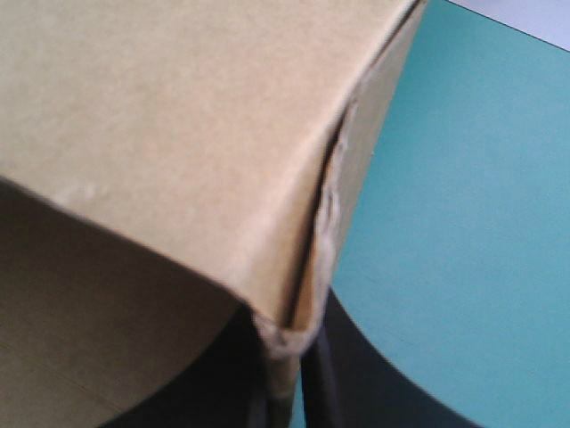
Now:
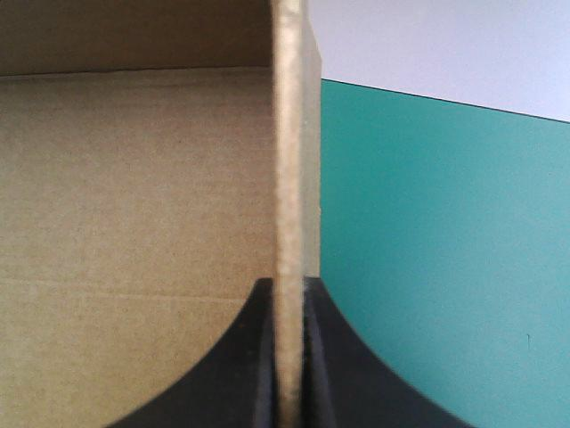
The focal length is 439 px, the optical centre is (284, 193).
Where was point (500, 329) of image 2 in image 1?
[550, 275]
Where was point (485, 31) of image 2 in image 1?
out of view
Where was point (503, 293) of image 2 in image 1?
[556, 235]
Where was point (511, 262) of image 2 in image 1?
[567, 201]
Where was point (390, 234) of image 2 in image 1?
[418, 138]
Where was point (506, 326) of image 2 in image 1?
[558, 273]
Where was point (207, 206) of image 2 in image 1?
out of view
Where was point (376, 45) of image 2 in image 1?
out of view
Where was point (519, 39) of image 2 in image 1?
out of view
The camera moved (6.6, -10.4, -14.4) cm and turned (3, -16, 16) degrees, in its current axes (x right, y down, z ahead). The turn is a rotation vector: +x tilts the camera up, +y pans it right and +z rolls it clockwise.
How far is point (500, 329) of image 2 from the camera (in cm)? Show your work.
Same point in image 1: (550, 275)
Lens distortion: small
Corrected for the turn = (550, 275) rotated by (-3, 16, -16) degrees = (782, 206)
Shift in x = 782 - 500 = 282 px
Pixels from centre = 782 - 284 = 498 px
Depth = (focal length * move right - pixels from centre * move ahead) / shift = (439 * 6.6 - 498 * (-14.4)) / 282 = (2897.4 - (-7171.2)) / 282 = 10068.6 / 282 = 35.7 cm
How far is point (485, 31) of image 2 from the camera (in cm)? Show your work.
Same point in image 1: out of view, so can't triangulate
Estimated depth ≈ 51.2 cm
